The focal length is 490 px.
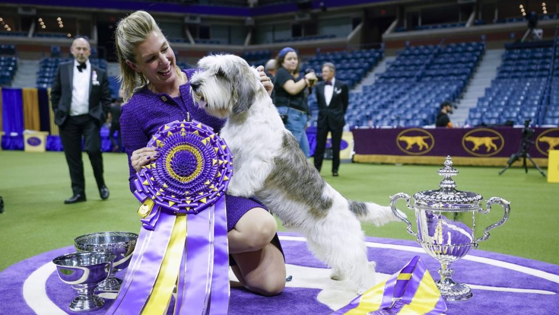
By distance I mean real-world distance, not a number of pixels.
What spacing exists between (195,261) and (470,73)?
16.7 meters

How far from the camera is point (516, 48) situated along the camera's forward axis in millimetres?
17750

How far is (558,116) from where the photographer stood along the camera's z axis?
1075 cm

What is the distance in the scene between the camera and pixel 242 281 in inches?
104

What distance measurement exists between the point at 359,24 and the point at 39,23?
636 inches

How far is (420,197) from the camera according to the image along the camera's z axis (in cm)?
244

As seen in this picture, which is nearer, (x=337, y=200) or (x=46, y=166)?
(x=337, y=200)

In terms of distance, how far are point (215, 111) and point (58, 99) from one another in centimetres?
378

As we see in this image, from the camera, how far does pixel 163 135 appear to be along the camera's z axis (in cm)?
228

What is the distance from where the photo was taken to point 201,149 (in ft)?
7.49

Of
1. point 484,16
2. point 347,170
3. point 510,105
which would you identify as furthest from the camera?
point 484,16

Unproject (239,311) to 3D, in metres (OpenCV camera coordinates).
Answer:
(-0.19, 0.74, 2.33)

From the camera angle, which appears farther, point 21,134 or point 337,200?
point 21,134

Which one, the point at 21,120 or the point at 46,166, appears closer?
the point at 46,166

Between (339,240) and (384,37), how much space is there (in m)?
20.7

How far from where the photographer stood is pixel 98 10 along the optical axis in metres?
24.1

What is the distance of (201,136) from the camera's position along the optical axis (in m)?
2.30

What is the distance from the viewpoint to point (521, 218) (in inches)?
180

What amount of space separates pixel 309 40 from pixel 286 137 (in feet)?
73.0

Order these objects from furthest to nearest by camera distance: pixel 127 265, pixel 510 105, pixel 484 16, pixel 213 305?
1. pixel 484 16
2. pixel 510 105
3. pixel 127 265
4. pixel 213 305

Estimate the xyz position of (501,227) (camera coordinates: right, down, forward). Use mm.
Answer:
(1900, 601, 4145)

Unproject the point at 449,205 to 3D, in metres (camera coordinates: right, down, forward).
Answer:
(0.82, 0.23, 2.33)

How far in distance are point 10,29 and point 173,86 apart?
84.5 feet
